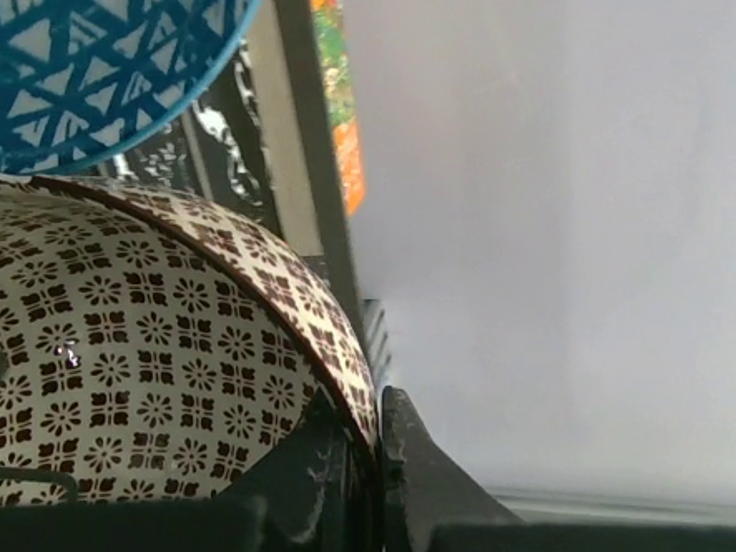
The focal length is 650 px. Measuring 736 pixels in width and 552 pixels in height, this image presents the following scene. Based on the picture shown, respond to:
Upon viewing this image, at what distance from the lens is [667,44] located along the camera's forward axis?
0.476 m

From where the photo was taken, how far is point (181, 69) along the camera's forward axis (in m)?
0.132

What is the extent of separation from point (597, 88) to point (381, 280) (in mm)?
254

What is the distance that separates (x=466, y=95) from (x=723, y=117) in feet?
0.645

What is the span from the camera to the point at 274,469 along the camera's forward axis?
3.66 inches

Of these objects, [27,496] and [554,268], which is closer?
[27,496]

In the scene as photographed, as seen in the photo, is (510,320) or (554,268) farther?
(510,320)

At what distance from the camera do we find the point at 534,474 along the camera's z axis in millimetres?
724

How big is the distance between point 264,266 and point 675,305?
22.05 inches

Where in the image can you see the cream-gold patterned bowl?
(95, 363)

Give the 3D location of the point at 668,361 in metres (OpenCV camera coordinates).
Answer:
(0.292, 0.083, 0.617)

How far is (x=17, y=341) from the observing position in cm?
15.2

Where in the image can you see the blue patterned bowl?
(45, 30)

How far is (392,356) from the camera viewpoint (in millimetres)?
677

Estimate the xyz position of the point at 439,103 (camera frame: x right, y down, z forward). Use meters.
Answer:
(0.058, -0.137, 0.529)

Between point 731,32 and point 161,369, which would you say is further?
point 731,32

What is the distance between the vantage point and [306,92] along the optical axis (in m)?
0.396

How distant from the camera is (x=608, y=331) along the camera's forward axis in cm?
61.1

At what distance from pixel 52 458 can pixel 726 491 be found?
0.736m
